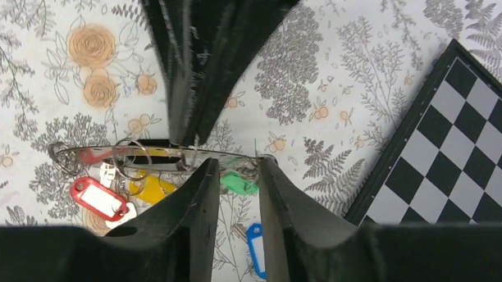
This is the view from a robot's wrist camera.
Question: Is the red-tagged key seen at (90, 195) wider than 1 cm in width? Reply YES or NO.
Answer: YES

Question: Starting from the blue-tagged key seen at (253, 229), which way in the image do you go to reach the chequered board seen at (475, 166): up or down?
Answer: Up

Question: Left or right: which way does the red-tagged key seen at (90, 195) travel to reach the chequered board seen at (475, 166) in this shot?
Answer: Right

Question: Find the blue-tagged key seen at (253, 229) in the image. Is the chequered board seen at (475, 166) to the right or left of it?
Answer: Right

